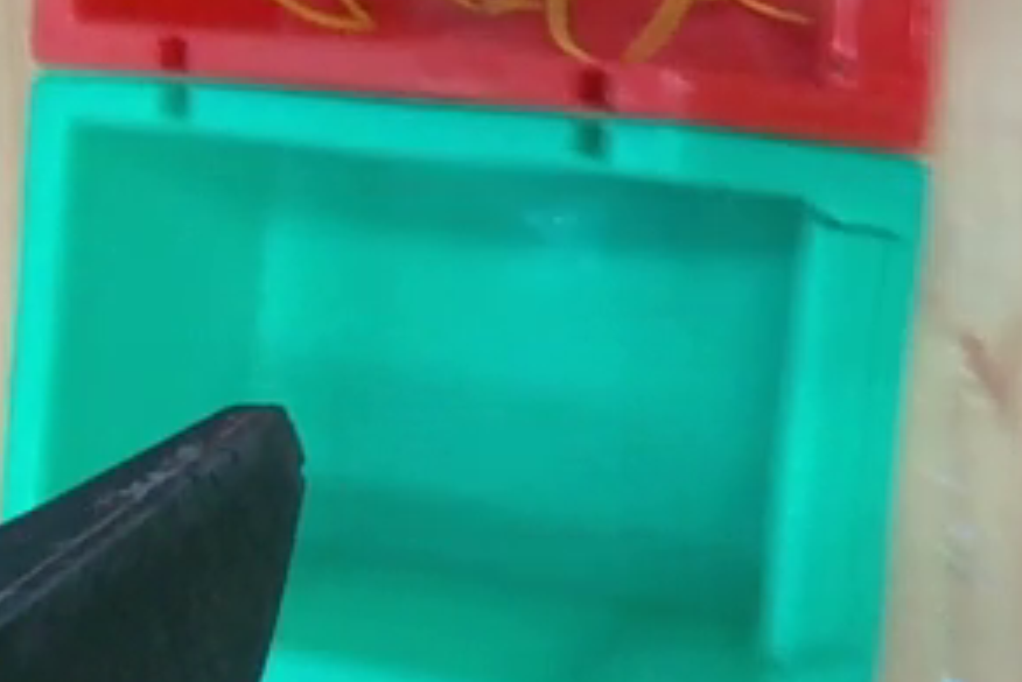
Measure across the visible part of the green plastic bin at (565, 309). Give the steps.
Real size ≈ 18.3 cm
Edge pixels: (14, 381), (891, 472)
Size in pixels = √((891 − 14)² + (472 − 381)²) = 882 px
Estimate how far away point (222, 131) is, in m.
0.300
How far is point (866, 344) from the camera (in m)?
0.311
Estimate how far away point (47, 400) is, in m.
0.312
